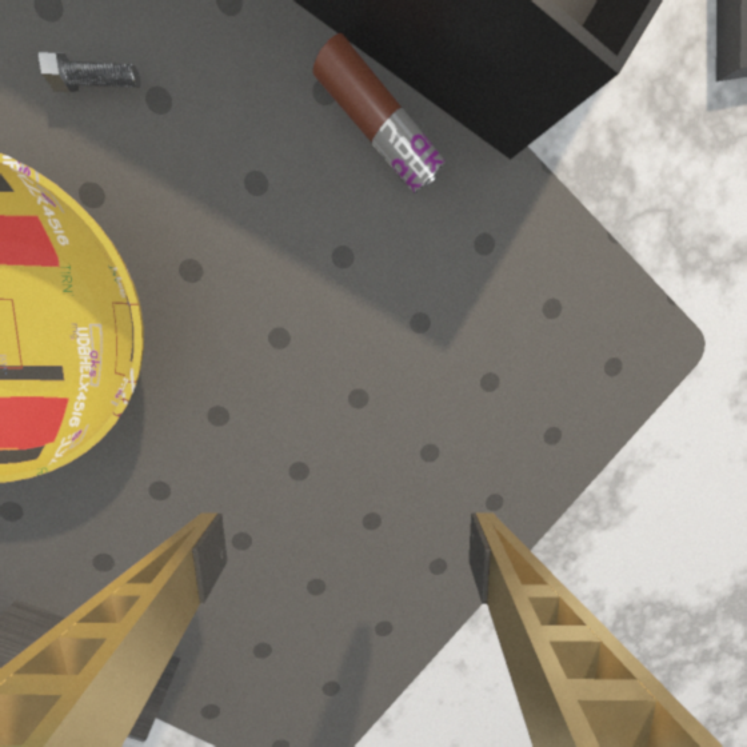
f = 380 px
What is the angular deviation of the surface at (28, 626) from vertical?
~0 deg

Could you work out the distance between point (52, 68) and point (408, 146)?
~11 centimetres

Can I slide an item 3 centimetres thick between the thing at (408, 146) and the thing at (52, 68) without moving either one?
yes

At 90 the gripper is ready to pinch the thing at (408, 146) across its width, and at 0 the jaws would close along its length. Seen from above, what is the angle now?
~46 deg

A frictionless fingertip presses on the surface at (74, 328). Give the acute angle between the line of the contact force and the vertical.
~0 deg

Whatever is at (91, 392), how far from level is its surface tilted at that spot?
~36 deg

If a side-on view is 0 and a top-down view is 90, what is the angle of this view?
~77 deg

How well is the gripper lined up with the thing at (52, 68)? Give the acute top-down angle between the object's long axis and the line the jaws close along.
~0 deg

